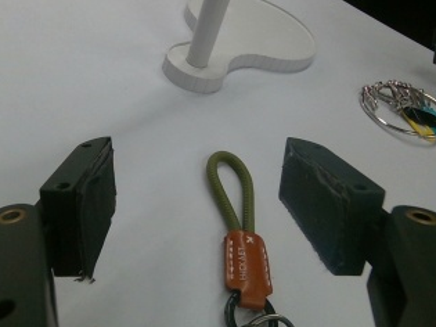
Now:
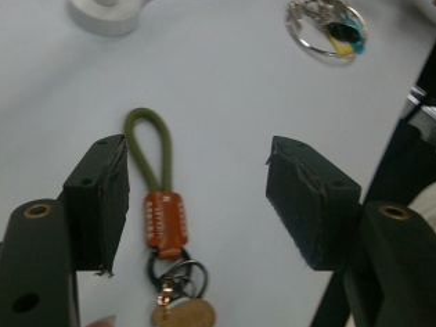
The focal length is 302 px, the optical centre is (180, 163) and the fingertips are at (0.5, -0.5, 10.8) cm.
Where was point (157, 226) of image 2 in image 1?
[239, 267]
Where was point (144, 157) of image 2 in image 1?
[225, 196]
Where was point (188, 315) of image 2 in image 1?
out of view
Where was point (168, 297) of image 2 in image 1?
out of view
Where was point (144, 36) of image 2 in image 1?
[229, 96]
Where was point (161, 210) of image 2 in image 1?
[244, 250]
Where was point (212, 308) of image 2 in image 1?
out of view
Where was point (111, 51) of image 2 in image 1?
[197, 104]
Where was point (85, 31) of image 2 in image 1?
[176, 86]
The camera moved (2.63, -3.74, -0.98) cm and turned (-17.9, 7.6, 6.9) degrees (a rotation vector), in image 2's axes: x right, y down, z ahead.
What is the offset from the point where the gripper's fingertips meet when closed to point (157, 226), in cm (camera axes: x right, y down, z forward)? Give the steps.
In image 1: (239, 267)
Lens distortion: small
Corrected for the turn = (239, 267) rotated by (17.9, -7.6, -6.9) degrees = (202, 163)
Disparity in y = 163 − 226 = -63 px
Pixels from centre = 163 − 163 = 0 px
Depth = (focal length × move down − pixels from centre × move ahead) / disparity = (302 × (-3.74) − 0 × (-0.98)) / (-63) = (-1129.48 − 0) / (-63) = -1129.48 / (-63) = 17.9 cm
Right of the camera = (x − centre x) × depth / focal length = (157 − 180) × 17.9 / 302 = -1.4 cm
Down from the camera = (y − centre y) × depth / focal length = (226 − 163) × 17.9 / 302 = 3.7 cm
From the fingertips = (right, down, depth) − fingertips = (-1.4, 3.7, 17.9) − (0.5, -0.5, 10.8) = (-1.9, 4.2, 7.1) cm
Between the fingers? no
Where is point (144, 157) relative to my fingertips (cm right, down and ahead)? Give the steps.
In image 1: (225, 196)
Lens distortion: small
Corrected for the turn = (225, 196) rotated by (17.9, -7.6, -6.9) degrees = (183, 98)
Disparity in y = 98 − 157 = -59 px
Pixels from centre = 98 − 163 = -65 px
Depth = (focal length × move down − pixels from centre × move ahead) / disparity = (302 × (-3.74) − (-65) × (-0.98)) / (-59) = (-1129.48 − 63.7) / (-59) = -1193.18 / (-59) = 20.2 cm
Right of the camera = (x − centre x) × depth / focal length = (144 − 180) × 20.2 / 302 = -2.4 cm
Down from the camera = (y − centre y) × depth / focal length = (157 − 163) × 20.2 / 302 = -0.4 cm
From the fingertips = (right, down, depth) − fingertips = (-2.4, -0.4, 20.2) − (0.5, -0.5, 10.8) = (-2.9, 0.1, 9.4) cm
Between the fingers? no
